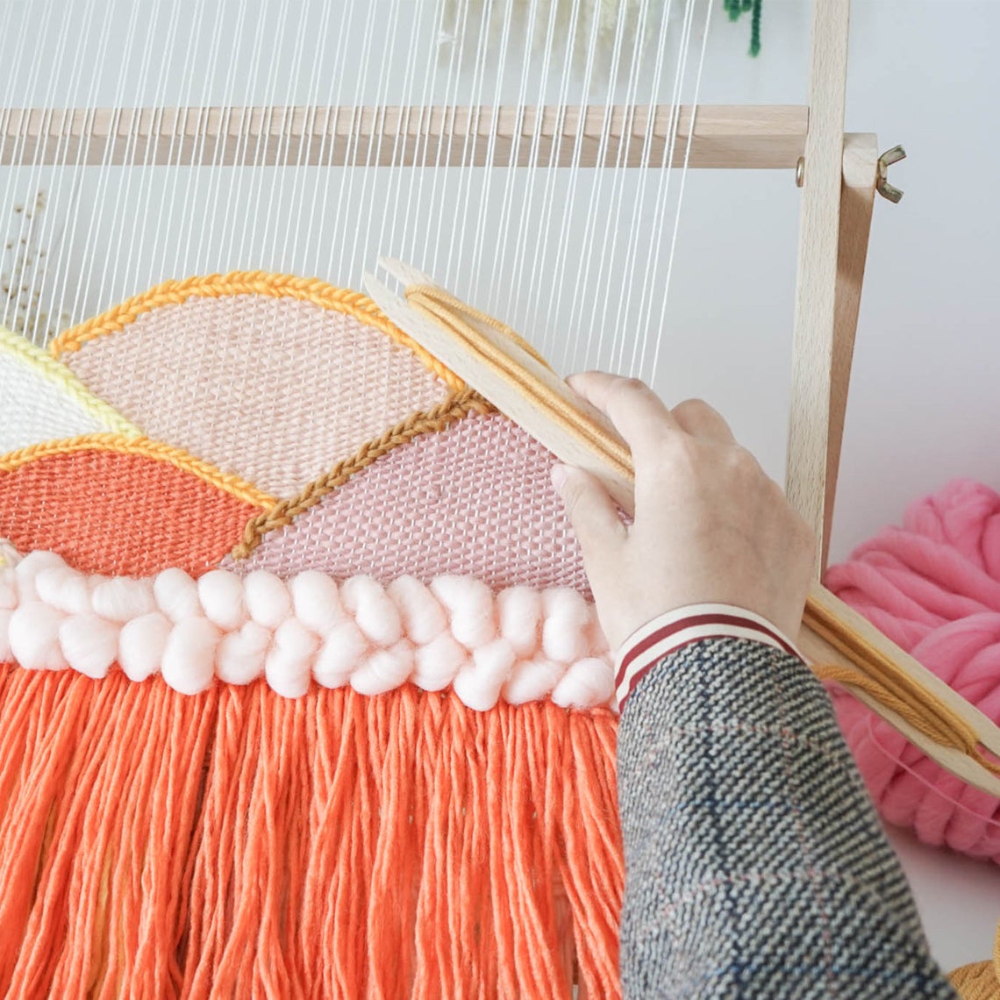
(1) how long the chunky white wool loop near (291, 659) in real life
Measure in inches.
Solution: 1.5 inches.
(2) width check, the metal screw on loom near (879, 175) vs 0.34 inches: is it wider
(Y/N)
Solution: Y.
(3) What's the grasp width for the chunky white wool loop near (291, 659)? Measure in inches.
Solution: 0.9 inches.
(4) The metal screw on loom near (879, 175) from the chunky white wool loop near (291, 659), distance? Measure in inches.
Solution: 15.6 inches.
